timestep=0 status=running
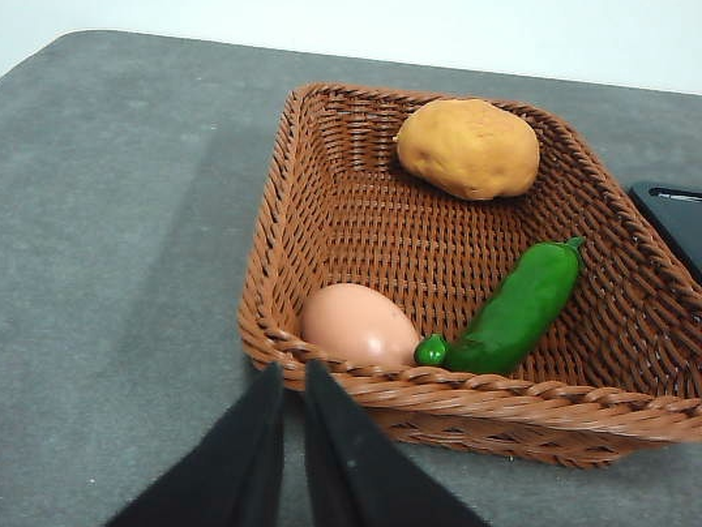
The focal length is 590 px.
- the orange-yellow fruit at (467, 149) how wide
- approximately 2.5 inches
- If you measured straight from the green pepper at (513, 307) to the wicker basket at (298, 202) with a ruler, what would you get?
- approximately 4.6 inches
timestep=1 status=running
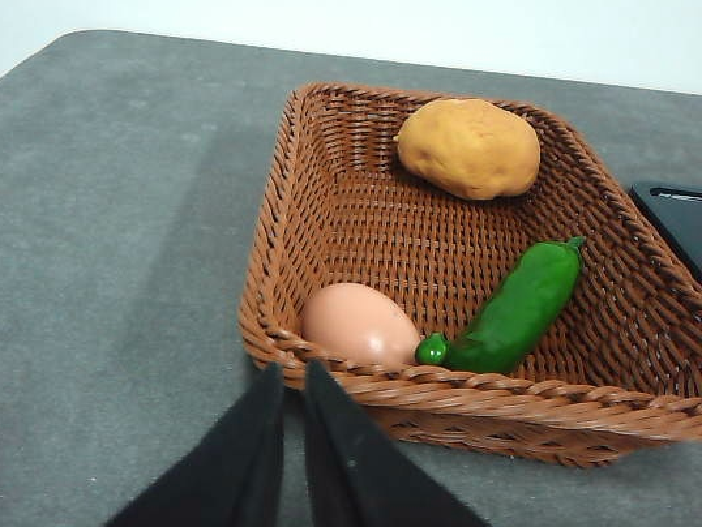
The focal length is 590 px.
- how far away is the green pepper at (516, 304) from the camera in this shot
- approximately 10.9 inches
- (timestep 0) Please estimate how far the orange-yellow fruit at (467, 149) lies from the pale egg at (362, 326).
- approximately 7.1 inches
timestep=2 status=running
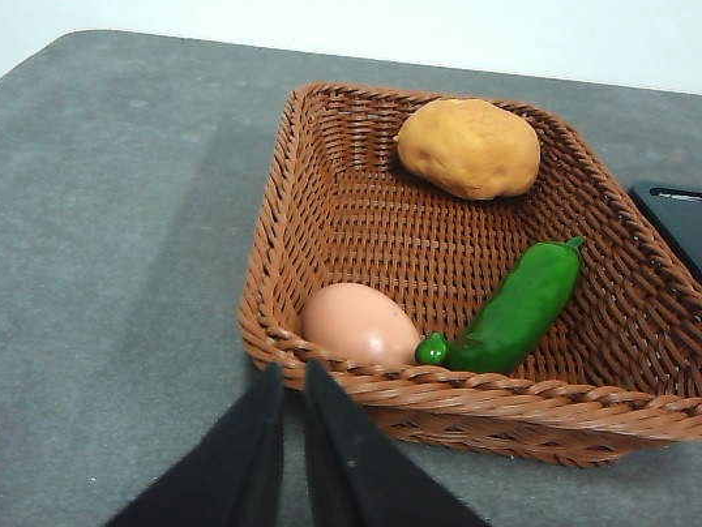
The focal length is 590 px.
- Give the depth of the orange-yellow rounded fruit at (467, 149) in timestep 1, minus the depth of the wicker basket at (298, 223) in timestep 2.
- 2.8 inches
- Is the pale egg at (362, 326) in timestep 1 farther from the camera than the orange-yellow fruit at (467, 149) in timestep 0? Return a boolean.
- false
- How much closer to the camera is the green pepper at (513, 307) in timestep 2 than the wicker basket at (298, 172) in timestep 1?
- 2.0 inches
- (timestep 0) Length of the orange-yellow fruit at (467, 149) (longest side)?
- approximately 3.6 inches
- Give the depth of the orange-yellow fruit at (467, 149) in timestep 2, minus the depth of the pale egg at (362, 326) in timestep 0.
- 5.2 inches
